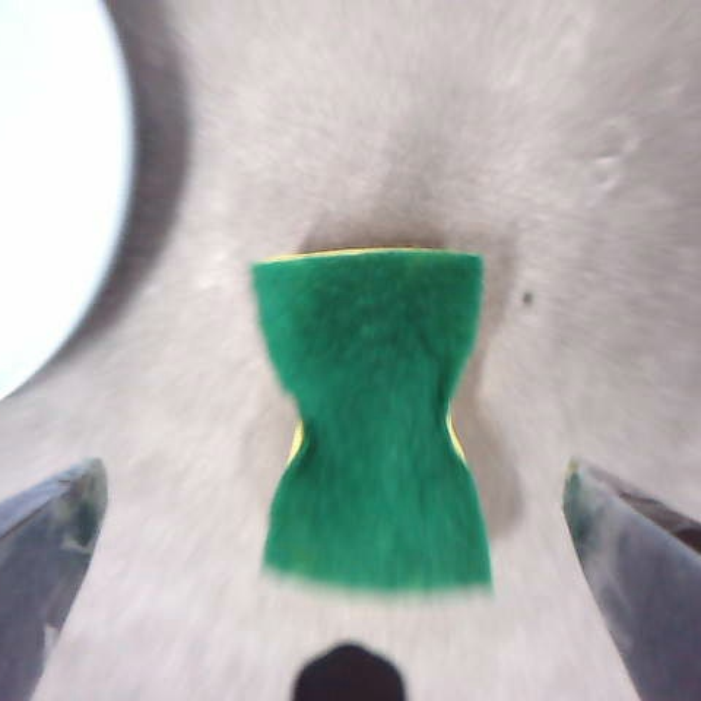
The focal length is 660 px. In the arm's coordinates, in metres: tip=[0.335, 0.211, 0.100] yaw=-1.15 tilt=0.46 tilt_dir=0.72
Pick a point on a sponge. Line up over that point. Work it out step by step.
Sponge: pixel (374, 416)
Where the gripper would land: (367, 449)
Offset right in the image ≈ 0.002 m
Offset up in the image ≈ 0.010 m
Image right, in the arm's axes = (cos(yaw), sin(yaw)) = (cos(-1.15), sin(-1.15)) = (0.408, -0.913)
Image up, in the arm's axes = (-sin(yaw), cos(yaw)) = (0.913, 0.408)
Move = offset right × image right + offset up × image up = 0.002 × (0.408, -0.913) + 0.010 × (0.913, 0.408) = (0.010, 0.002) m
Goal = tip + move = (0.335, 0.211) + (0.010, 0.002) = (0.345, 0.213) m
Distance to move = √(0.010² + 0.002²) = 0.010 m
Lined up before the move (within 0.02 m)? 0.010 < 0.02, so yes
